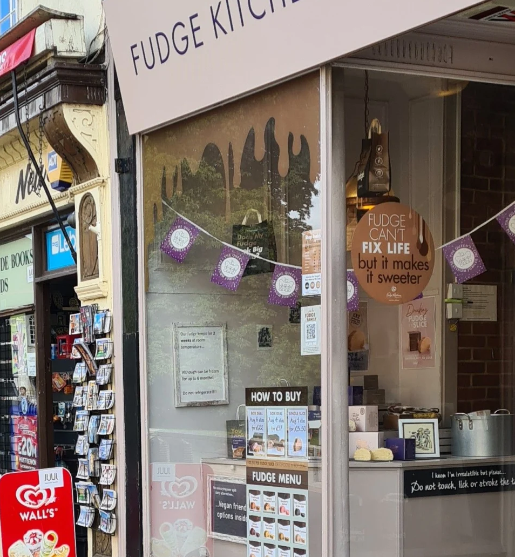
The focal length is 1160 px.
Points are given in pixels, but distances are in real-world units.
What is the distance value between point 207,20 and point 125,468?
293 cm

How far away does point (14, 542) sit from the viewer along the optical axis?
23.8ft

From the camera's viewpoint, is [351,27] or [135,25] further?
[135,25]

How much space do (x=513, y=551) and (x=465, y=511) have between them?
338mm

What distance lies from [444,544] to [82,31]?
407 centimetres

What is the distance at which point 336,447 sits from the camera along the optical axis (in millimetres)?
6235

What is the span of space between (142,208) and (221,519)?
6.64 feet

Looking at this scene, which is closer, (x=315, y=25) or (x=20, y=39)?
(x=315, y=25)

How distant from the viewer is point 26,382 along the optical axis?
9.62m

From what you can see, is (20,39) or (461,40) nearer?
(461,40)

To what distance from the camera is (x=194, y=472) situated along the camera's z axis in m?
7.43

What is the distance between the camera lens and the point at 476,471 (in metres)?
6.75

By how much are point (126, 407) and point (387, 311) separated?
184 centimetres

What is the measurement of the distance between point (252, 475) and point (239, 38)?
2571 mm

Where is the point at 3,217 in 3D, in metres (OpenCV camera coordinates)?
(-2.06, -0.49, 9.27)

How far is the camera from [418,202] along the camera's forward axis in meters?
7.00

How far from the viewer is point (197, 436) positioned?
745 cm

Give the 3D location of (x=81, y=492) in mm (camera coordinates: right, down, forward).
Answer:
(-1223, 1484, 8018)

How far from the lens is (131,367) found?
24.6 ft

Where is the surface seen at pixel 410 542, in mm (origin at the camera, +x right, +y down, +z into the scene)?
(830, 1435, 6430)

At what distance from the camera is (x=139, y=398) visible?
7454 mm
